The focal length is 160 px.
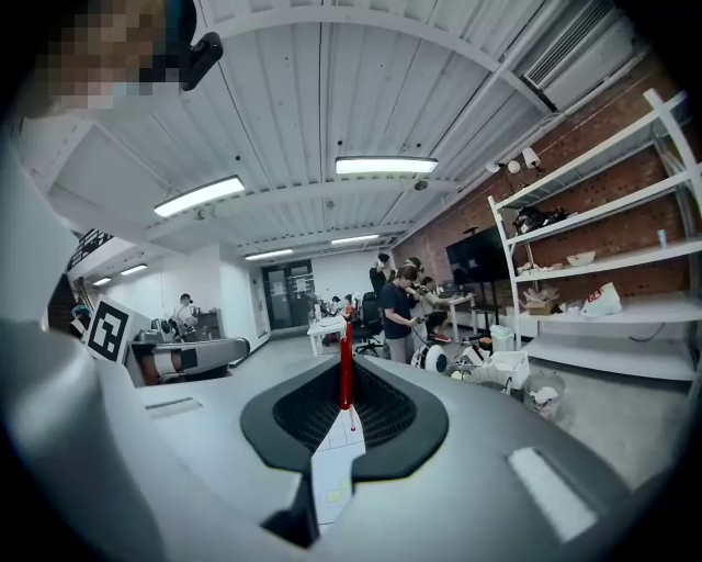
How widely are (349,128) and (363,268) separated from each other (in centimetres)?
407.2

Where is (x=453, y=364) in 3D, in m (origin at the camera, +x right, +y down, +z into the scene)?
(1.314, 1.140, 1.788)

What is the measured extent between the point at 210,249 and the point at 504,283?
5.79 meters

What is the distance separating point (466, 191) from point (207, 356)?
3.48 metres

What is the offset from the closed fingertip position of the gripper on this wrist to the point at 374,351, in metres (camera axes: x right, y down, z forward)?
(0.420, 1.290, 2.680)

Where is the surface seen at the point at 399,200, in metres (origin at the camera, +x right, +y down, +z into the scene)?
(0.878, -1.380, 2.790)

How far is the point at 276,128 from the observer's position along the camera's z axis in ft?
4.03

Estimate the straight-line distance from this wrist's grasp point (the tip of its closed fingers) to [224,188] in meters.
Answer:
1.99

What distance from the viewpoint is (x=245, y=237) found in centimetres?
354.4

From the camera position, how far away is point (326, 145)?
1.59m

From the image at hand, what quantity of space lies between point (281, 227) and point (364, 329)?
111.66 inches

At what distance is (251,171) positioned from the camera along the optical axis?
1.70 metres

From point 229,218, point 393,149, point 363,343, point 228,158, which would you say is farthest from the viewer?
point 363,343

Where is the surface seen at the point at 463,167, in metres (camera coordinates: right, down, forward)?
(1.882, -1.832, 2.175)

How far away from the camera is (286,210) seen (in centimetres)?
283.8

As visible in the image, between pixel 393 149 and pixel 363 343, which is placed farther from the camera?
pixel 363 343

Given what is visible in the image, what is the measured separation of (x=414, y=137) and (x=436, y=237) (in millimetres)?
2430

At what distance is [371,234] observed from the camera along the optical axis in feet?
13.38

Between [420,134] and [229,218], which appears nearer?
[420,134]

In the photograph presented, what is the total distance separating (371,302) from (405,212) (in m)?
2.38

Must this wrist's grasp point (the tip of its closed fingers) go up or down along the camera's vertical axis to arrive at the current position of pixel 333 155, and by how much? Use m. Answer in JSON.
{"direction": "up", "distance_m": 1.546}

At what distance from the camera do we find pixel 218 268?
123.55 inches

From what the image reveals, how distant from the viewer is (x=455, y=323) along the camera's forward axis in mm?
2424

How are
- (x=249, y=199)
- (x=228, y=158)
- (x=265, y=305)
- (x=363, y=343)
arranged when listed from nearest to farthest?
(x=228, y=158)
(x=249, y=199)
(x=363, y=343)
(x=265, y=305)

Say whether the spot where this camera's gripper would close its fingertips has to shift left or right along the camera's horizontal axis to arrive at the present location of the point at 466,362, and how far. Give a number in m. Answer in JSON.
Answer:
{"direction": "right", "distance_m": 1.243}

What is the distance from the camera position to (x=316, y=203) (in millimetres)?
2840

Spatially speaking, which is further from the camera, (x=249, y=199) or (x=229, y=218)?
(x=229, y=218)
